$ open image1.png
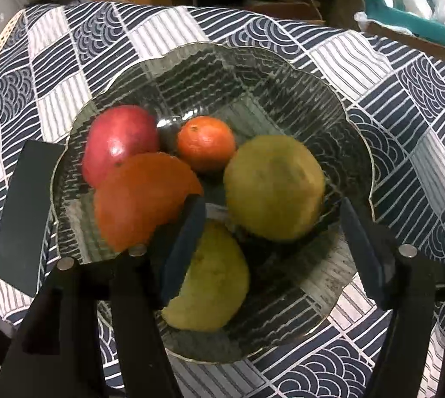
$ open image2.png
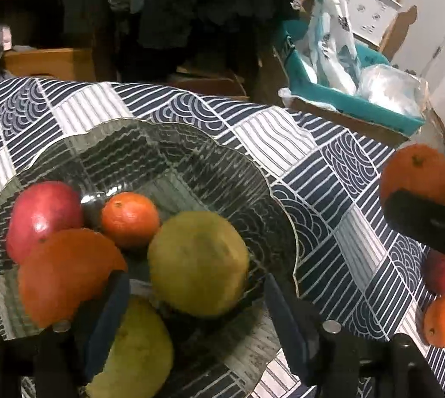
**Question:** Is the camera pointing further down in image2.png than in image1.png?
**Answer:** no

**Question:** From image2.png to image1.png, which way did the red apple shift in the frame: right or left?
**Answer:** right

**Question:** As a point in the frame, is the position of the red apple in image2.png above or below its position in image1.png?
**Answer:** below

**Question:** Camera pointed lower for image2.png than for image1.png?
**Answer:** no

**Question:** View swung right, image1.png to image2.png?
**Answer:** yes

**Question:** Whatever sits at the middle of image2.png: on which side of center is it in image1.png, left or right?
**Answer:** right

